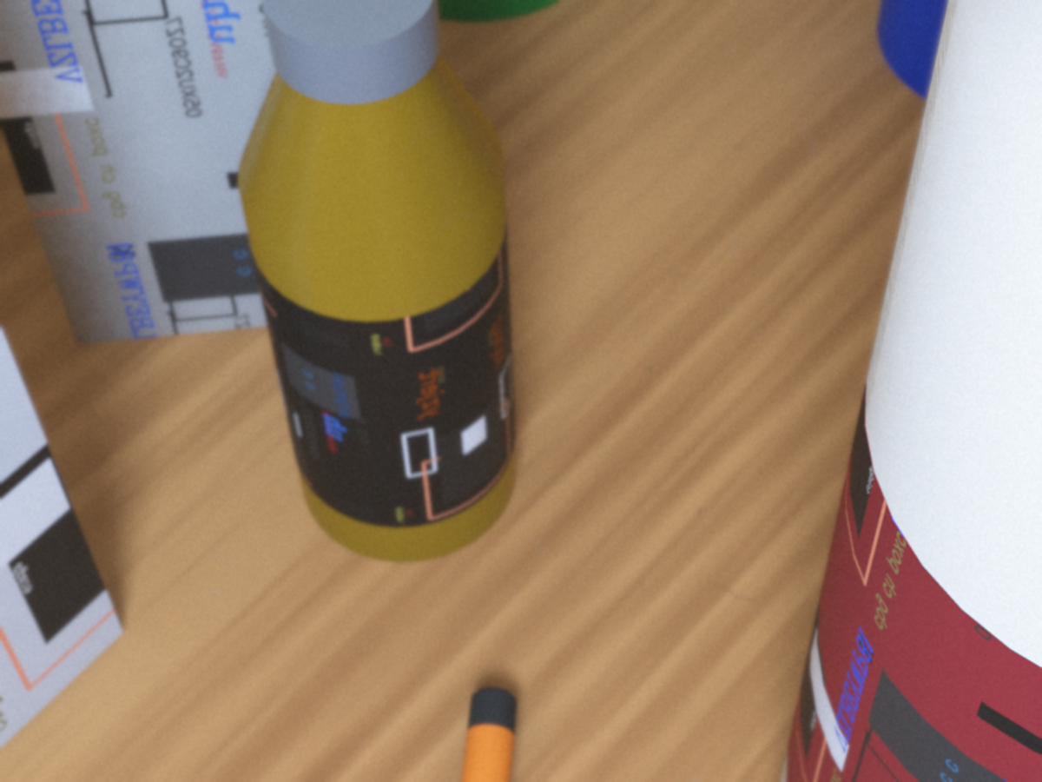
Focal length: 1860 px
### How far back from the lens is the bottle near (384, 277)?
34.1 cm.

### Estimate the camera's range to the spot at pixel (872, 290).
46.6 cm.

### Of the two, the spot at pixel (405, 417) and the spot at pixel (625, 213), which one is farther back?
The spot at pixel (625, 213).

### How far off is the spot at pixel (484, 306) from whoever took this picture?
36.4 cm.

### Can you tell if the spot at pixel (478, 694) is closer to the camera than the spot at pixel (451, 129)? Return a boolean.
False

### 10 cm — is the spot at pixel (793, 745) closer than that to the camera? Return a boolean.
False

